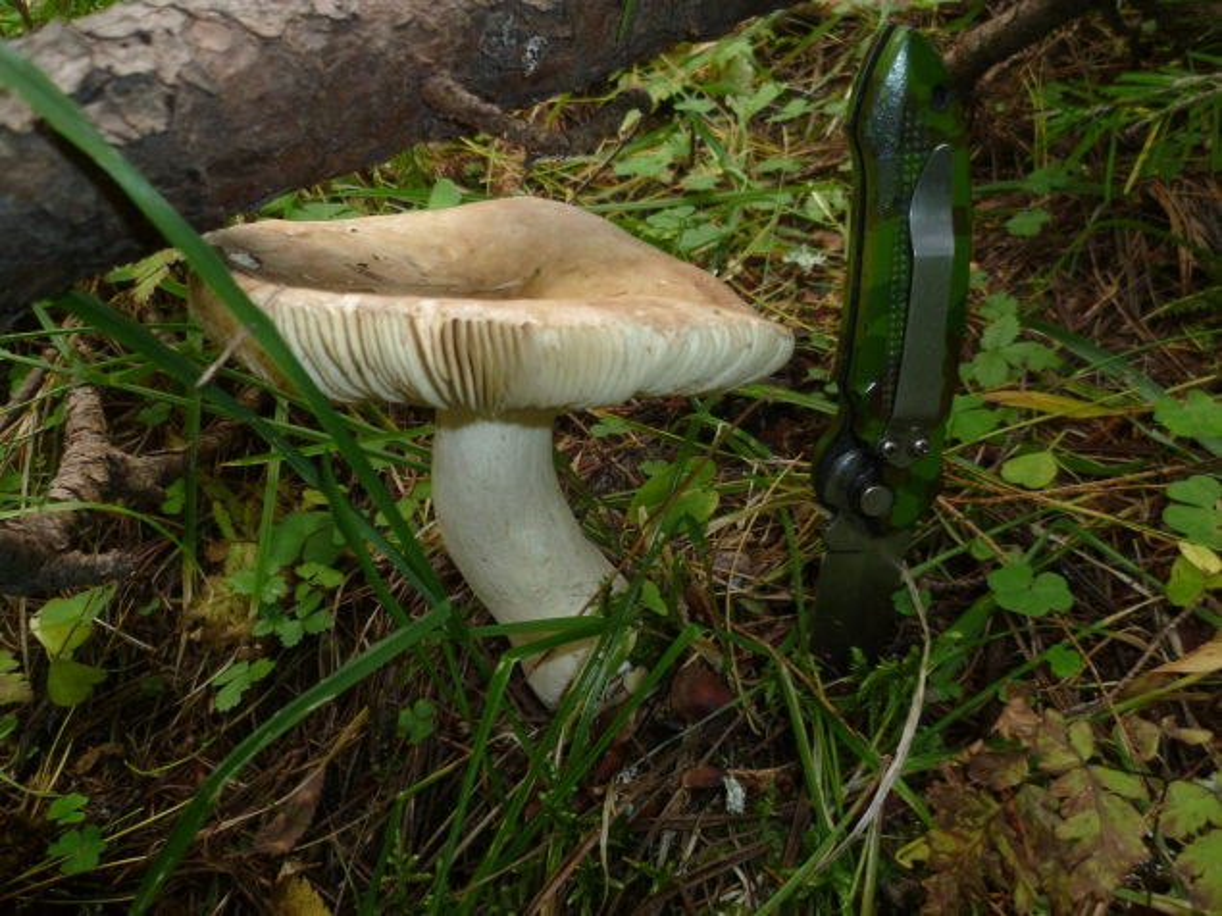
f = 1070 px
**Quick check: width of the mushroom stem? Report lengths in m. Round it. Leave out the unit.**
0.03

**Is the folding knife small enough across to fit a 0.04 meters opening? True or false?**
true

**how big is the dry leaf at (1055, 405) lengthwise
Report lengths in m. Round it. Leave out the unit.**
0.05

